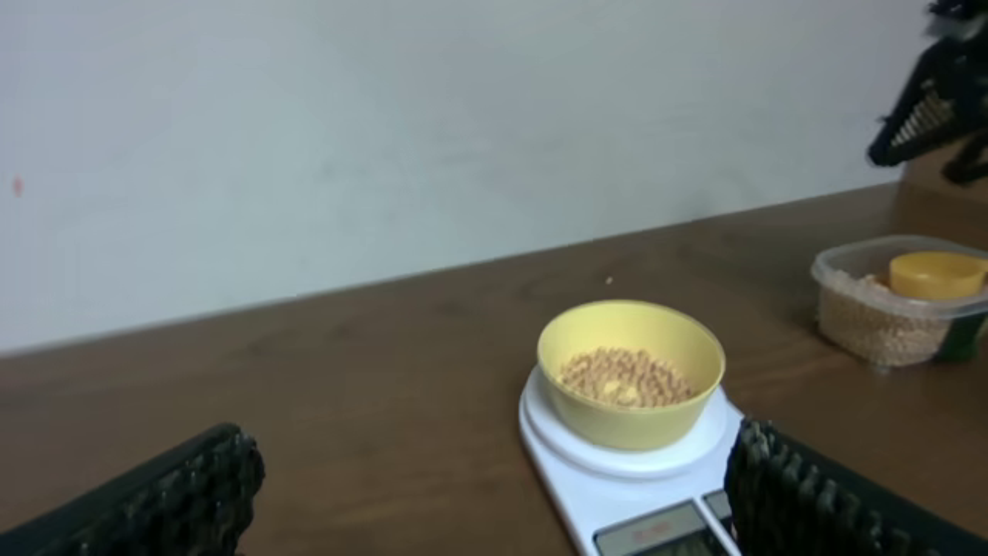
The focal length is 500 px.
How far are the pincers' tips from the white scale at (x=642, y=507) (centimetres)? 23.5
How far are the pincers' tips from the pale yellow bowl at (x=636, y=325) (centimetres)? 30.3
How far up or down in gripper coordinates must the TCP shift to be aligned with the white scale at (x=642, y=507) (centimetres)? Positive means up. -17.5
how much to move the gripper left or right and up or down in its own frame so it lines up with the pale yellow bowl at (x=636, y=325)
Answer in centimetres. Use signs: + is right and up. (10.5, -12.6)
